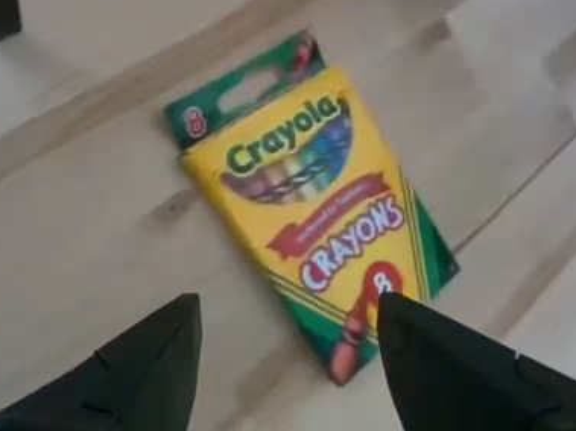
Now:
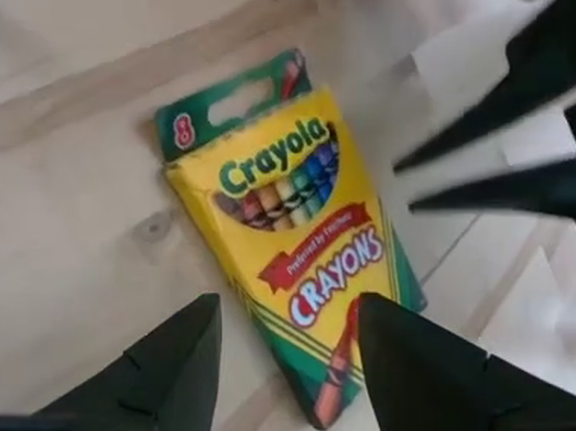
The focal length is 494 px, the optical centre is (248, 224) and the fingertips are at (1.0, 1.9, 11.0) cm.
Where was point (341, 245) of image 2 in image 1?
[355, 215]
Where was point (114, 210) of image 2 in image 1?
[136, 194]
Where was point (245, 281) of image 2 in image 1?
[255, 251]
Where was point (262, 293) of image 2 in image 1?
[272, 261]
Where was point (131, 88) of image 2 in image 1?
[150, 88]
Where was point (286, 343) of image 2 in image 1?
[298, 305]
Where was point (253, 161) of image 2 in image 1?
[259, 143]
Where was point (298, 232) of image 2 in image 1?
[308, 205]
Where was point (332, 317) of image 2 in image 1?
[346, 282]
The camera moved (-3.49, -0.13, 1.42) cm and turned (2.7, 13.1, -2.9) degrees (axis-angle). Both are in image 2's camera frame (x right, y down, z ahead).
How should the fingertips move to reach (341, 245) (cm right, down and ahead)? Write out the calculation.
In image 1: (355, 215)
Lens distortion: small
Without the rotation = (355, 215) rotated by (-2.7, -13.1, 2.9) degrees = (240, 241)
Shift in x = 240 − 341 = -101 px
Pixels from centre = 240 − 248 = -8 px
Depth = (focal length × move right − pixels from centre × move ahead) ÷ shift = (494 × (-3.49) − (-8) × 1.42) ÷ (-101) = (-1724.06 − (-11.36)) ÷ (-101) = -1712.7 ÷ (-101) = 17.0 cm
Right of the camera = (x − centre x) × depth ÷ focal length = (341 − 248) × 17.0 ÷ 494 = 3.2 cm
Down from the camera = (y − centre y) × depth ÷ focal length = (245 − 224) × 17.0 ÷ 494 = 0.7 cm
From the fingertips = (right, down, depth) − fingertips = (3.2, 0.7, 17.0) − (1.0, 1.9, 11.0) = (2.2, -1.2, 6.0) cm
Between the fingers? no
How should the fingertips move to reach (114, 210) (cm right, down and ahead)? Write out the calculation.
In image 1: (136, 194)
Lens distortion: small
Without the rotation = (136, 194) rotated by (-2.7, -13.1, 2.9) degrees = (10, 207)
Shift in x = 10 − 114 = -104 px
Pixels from centre = 10 − 248 = -238 px
Depth = (focal length × move right − pixels from centre × move ahead) ÷ shift = (494 × (-3.49) − (-238) × 1.42) ÷ (-104) = (-1724.06 − (-337.96)) ÷ (-104) = -1386.1 ÷ (-104) = 13.3 cm
Right of the camera = (x − centre x) × depth ÷ focal length = (114 − 248) × 13.3 ÷ 494 = -3.6 cm
Down from the camera = (y − centre y) × depth ÷ focal length = (210 − 224) × 13.3 ÷ 494 = -0.4 cm
From the fingertips = (right, down, depth) − fingertips = (-3.6, -0.4, 13.3) − (1.0, 1.9, 11.0) = (-4.6, -2.3, 2.3) cm
Between the fingers? no
